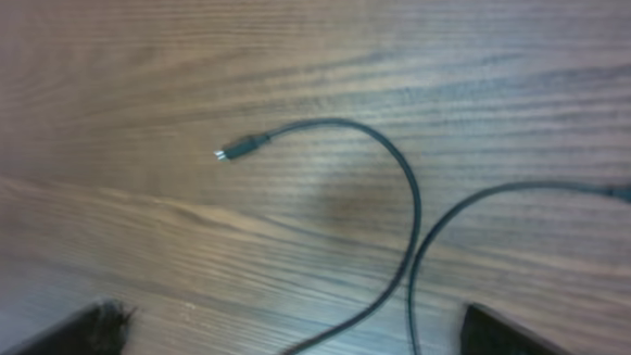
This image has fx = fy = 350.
whats the distance to the small plug near x=248, y=143 from the gripper fingers
I need it in mm. Leave out the unit. 185
